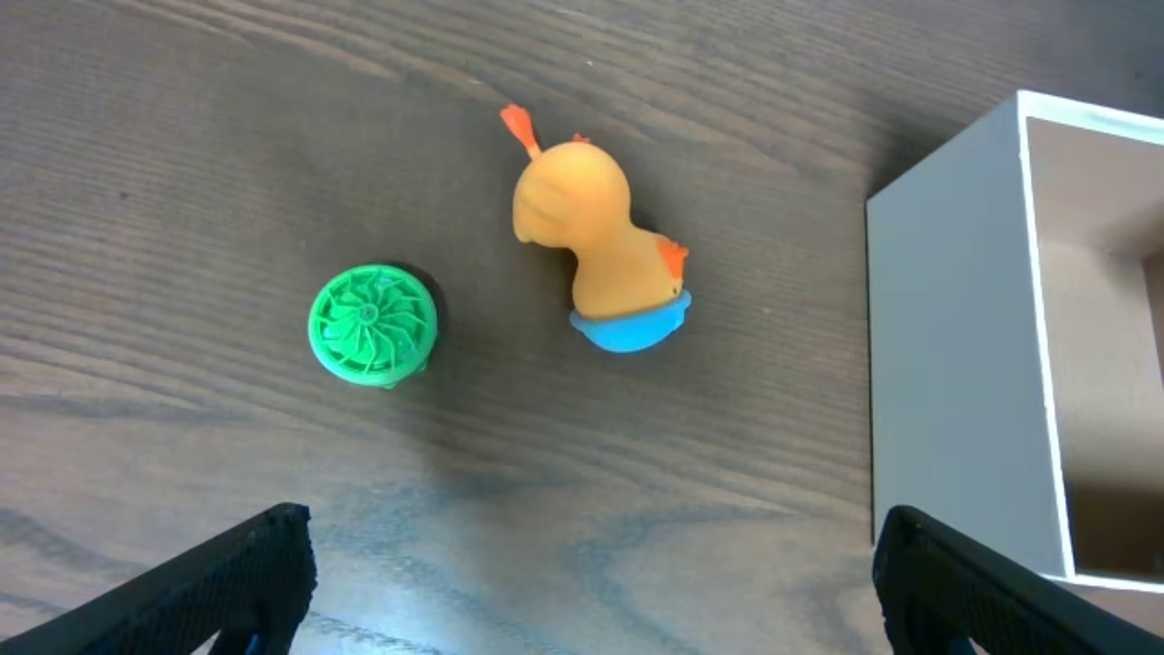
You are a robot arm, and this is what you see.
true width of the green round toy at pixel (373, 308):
5.1 centimeters
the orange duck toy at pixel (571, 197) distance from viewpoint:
25.1 centimeters
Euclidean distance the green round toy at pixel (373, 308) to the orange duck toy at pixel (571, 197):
9.5 centimeters
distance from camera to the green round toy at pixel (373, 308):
24.4 centimeters
